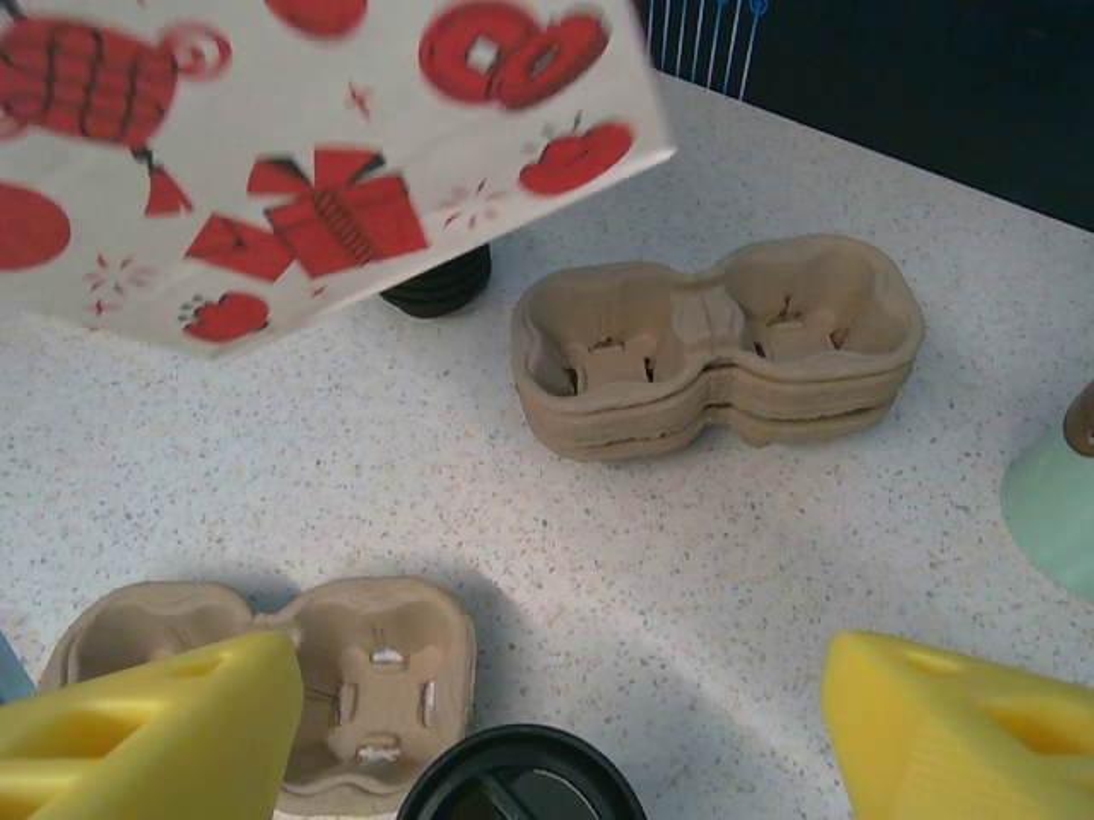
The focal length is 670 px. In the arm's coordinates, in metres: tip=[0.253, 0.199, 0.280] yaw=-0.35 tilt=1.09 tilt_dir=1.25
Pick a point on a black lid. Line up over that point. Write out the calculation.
Black lid: at (522, 783)
Spot straight below the gripper: (584, 797)
Offset right in the picture ≈ -0.021 m
Offset up in the picture ≈ 0.004 m
Picture right, in the arm's axes = (cos(yaw), sin(yaw)) = (cos(-0.35), sin(-0.35)) = (0.939, -0.343)
Picture up, in the arm's axes = (-sin(yaw), cos(yaw)) = (0.343, 0.939)
Move = offset right × picture right + offset up × picture up = -0.021 × (0.939, -0.343) + 0.004 × (0.343, 0.939) = (-0.018, 0.011) m
Goal = tip + move = (0.253, 0.199) + (-0.018, 0.011) = (0.235, 0.210) m
Length of the move = √((-0.018)² + 0.011²) = 0.021 m
Already lined up (within 0.02 m)? 0.021 ≥ 0.02, so no
